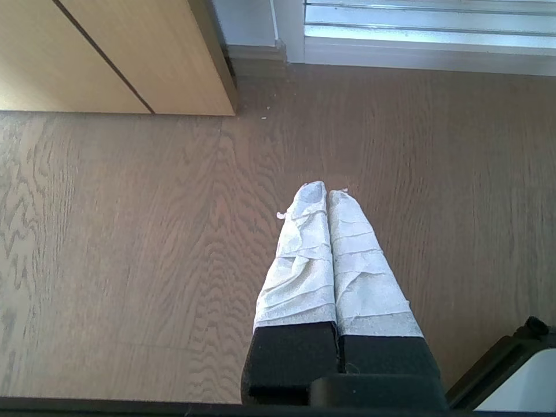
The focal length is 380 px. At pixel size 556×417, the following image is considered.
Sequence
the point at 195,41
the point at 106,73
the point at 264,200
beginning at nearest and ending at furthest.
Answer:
the point at 195,41 < the point at 106,73 < the point at 264,200

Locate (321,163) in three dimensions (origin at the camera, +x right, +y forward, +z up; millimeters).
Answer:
(79, 685, 82)

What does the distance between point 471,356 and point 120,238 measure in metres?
0.619

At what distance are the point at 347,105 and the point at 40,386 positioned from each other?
0.714 m

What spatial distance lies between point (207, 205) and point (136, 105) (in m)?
0.216

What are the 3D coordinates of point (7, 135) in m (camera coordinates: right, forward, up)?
(-0.512, 0.730, 0.138)

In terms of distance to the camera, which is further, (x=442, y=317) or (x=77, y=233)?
(x=77, y=233)

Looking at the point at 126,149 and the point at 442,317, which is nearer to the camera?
the point at 442,317

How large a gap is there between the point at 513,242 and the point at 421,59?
0.364 meters

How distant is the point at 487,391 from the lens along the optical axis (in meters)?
0.366

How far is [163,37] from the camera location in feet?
1.620

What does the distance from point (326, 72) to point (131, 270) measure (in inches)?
20.08

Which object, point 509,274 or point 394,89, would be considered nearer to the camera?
point 509,274

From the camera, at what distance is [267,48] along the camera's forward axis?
2.221 feet

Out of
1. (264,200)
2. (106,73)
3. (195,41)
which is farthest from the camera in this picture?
(264,200)

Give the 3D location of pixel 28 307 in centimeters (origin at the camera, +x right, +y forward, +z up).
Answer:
(-42.8, 65.4, -17.0)

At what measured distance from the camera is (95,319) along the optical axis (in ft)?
2.106

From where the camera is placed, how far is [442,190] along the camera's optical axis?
66.1 centimetres

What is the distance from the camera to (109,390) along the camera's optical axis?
2.017ft

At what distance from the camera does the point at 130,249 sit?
66.6 cm

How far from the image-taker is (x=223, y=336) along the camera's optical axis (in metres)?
0.624

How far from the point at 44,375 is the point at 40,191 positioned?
0.319 meters

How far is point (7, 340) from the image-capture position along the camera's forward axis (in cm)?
64.3
